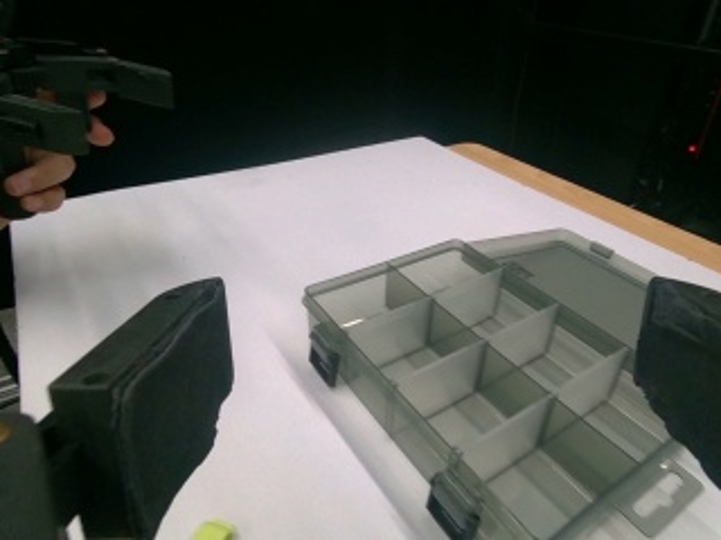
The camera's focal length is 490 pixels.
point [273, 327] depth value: 13.6 inches
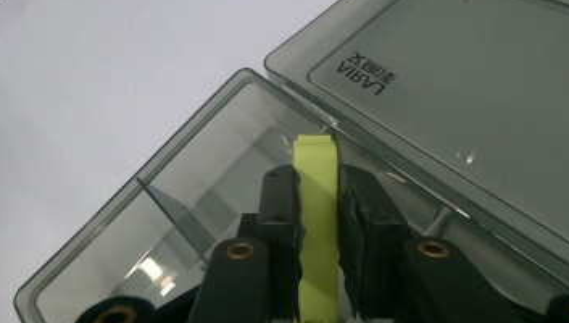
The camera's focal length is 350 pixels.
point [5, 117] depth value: 9.8 inches
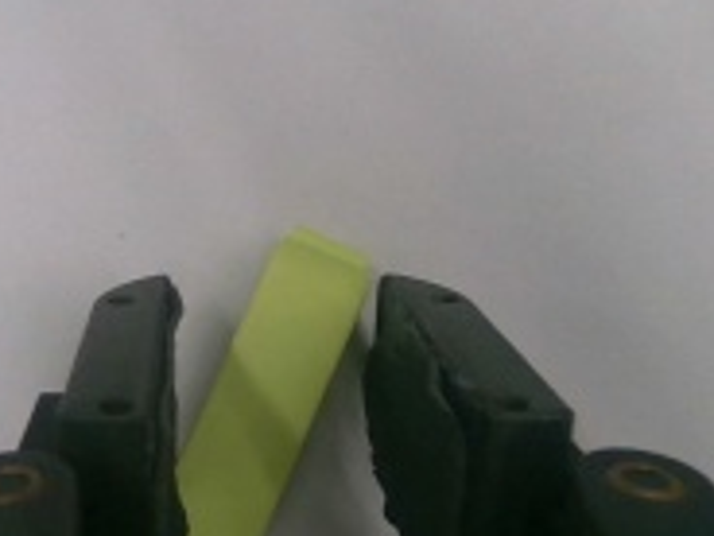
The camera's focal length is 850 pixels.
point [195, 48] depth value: 4.7 inches
